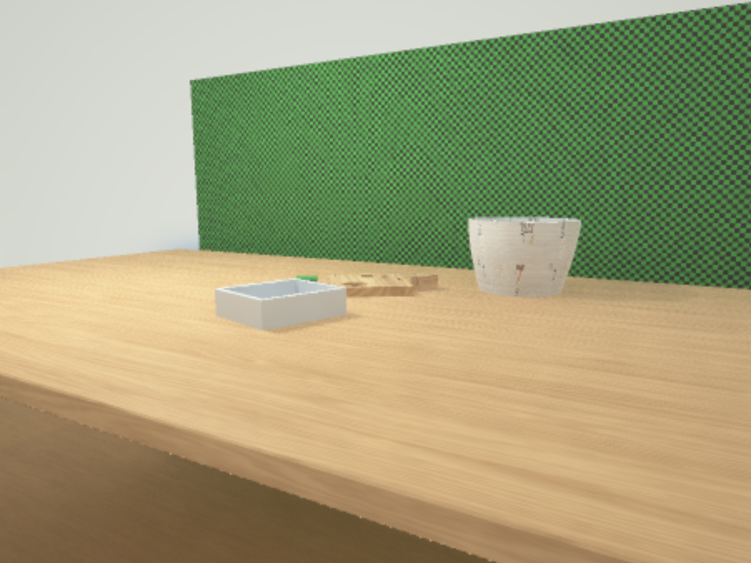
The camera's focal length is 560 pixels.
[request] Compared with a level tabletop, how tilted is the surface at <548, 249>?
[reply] 80 deg
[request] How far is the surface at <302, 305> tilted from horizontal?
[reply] 90 deg
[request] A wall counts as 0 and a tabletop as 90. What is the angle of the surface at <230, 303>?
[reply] 1 deg
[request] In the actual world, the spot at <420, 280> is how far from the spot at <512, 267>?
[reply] 179 mm
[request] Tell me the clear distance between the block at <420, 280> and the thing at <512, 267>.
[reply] 74 mm
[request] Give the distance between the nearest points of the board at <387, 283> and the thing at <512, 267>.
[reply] 137 mm
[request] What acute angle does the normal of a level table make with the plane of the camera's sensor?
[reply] 9 deg
